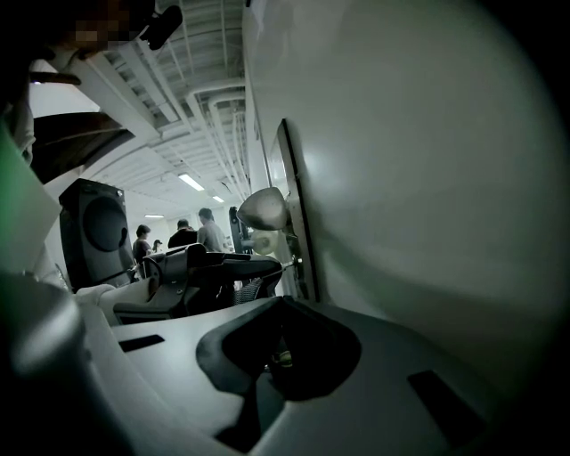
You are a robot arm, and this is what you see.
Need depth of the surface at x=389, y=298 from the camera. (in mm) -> 62 mm.
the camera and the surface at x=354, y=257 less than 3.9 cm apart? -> No.
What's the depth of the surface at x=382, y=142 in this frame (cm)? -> 4.9 cm.
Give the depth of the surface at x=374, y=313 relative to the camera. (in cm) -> 7.5 cm.
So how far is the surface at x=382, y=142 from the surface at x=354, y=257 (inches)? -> 3.0 in.
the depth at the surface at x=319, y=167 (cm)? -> 10.9 cm.
